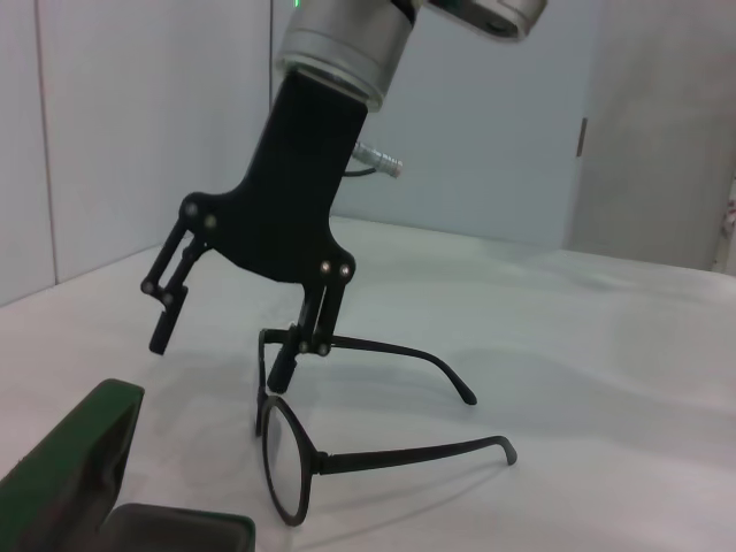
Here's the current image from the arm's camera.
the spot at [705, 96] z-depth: 178 cm.
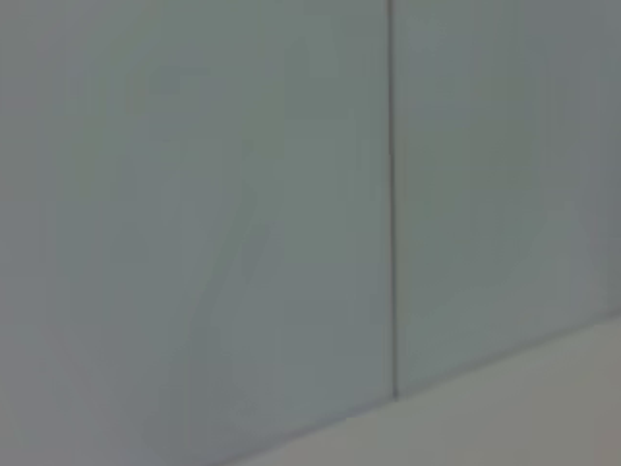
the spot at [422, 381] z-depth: 69 cm.
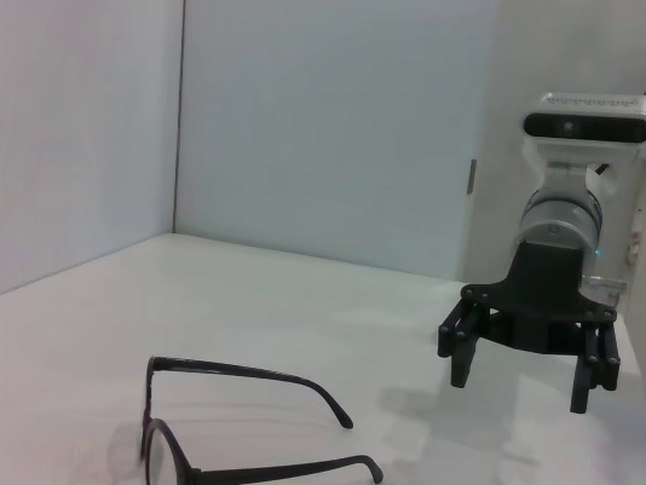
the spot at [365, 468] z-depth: 47 cm.
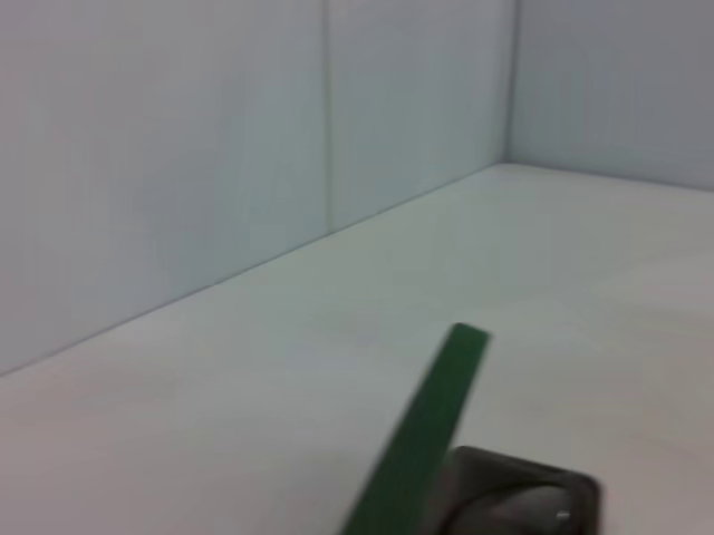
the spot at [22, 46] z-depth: 35 cm.
